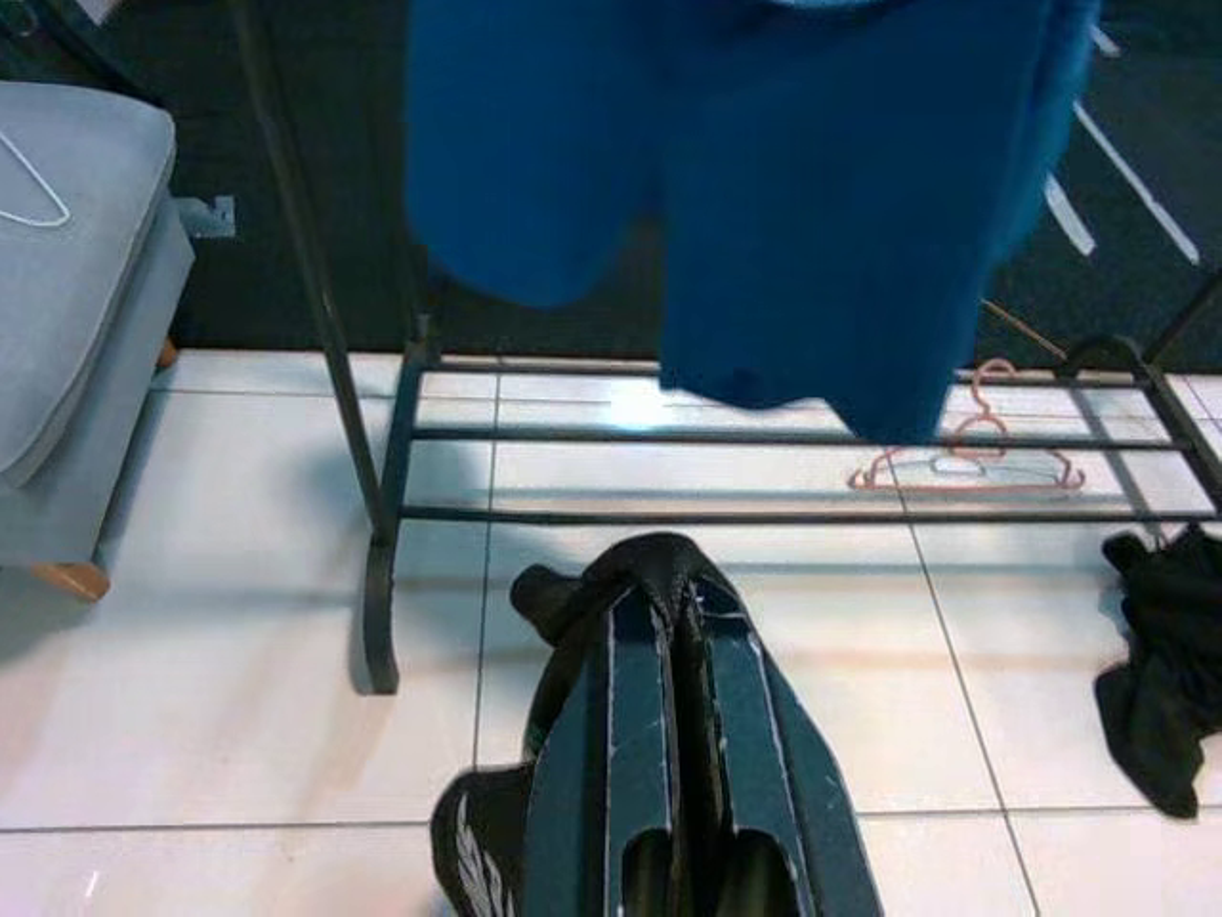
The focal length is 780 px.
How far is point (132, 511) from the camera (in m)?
0.914
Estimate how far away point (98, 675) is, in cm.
80.3
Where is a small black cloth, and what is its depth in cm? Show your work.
Position in the image: (1159, 702)
Edges: (1158, 551), (1158, 807)
Apparent span = 807 - 551 = 256 px
Physical span ≈ 29.1 cm
Distance from the camera = focal length · physical span / apparent span = 780 · 29.1 / 256 = 88.7 cm
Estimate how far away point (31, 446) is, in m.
0.610
